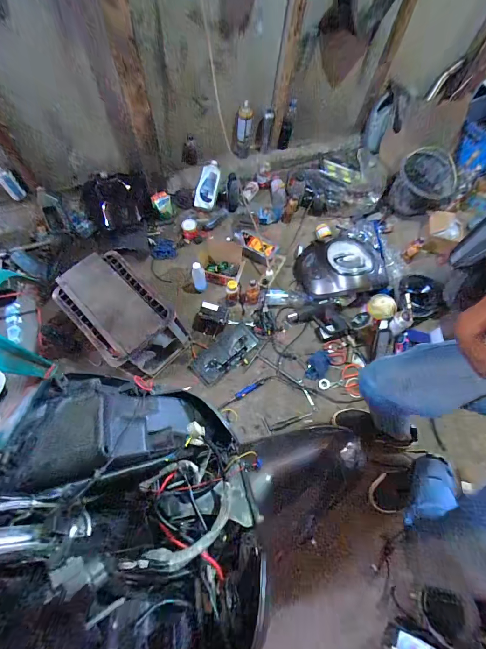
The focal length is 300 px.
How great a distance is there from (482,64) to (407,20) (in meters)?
0.495

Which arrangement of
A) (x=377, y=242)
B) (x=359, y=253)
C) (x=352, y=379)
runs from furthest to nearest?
(x=377, y=242) > (x=359, y=253) > (x=352, y=379)

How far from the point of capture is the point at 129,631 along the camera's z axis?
1.099 ft

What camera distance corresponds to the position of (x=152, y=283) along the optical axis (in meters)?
1.331

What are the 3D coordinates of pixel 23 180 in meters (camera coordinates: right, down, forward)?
(-1.007, -0.659, 1.359)

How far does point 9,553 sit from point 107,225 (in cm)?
140.0

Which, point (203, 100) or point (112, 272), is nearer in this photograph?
point (112, 272)

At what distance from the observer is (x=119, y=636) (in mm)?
328

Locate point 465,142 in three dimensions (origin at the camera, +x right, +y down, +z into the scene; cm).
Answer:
(119.4, -97.7, 159.1)

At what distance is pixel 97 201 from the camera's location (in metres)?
1.436

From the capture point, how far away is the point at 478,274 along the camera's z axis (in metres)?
0.996

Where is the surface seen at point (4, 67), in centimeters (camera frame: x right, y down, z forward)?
(-82.8, -89.1, 103.0)

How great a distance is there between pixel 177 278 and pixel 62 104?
0.780 metres

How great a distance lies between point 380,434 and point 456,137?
1.558 m

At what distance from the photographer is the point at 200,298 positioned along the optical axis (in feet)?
4.444

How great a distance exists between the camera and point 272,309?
131.1 cm

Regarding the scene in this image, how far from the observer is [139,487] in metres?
0.466

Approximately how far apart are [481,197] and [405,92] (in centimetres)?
64.0

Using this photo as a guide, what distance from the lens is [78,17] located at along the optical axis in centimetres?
91.6

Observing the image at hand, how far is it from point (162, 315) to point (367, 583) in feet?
3.600

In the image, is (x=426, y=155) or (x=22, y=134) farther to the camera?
(x=426, y=155)

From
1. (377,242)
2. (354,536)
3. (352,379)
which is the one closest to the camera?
(354,536)
